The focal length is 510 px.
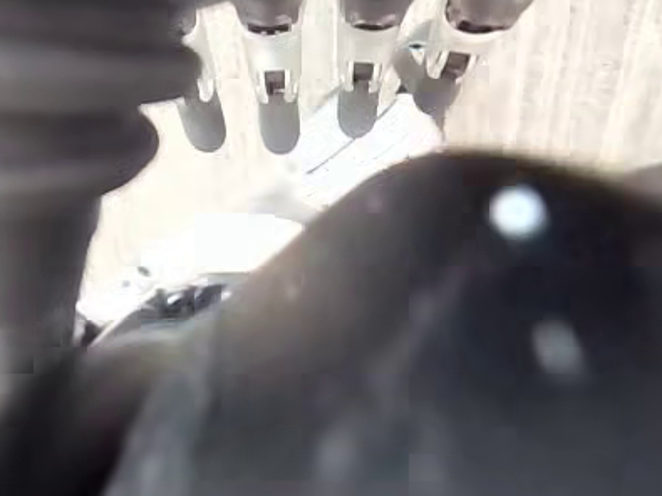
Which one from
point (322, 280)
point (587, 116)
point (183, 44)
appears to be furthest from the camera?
point (587, 116)

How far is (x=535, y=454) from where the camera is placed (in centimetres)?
5.7

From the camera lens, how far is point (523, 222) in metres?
0.09

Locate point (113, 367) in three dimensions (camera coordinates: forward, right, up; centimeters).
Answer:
(6.5, -2.9, -1.6)

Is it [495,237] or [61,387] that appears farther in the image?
[495,237]

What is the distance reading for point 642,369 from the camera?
6.6 cm

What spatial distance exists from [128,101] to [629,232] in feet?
0.28

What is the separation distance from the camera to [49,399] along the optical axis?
0.06 meters

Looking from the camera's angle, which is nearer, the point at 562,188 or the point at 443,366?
the point at 443,366

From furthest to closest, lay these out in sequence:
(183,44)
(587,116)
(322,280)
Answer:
1. (587,116)
2. (322,280)
3. (183,44)

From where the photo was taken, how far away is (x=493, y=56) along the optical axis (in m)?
0.55

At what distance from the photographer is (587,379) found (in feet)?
0.21

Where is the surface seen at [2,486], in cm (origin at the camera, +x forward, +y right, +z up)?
(5.4, -3.7, -2.7)

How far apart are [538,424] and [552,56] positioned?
1.846 feet

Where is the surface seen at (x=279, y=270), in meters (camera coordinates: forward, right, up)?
(0.085, -0.009, -0.004)

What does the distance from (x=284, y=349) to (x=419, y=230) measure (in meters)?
0.03

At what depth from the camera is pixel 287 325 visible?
0.234 feet

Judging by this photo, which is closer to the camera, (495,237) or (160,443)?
(160,443)

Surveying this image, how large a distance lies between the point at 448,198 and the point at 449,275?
1.6 centimetres

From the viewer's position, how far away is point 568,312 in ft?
0.24

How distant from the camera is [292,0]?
119 mm

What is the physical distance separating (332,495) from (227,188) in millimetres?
618
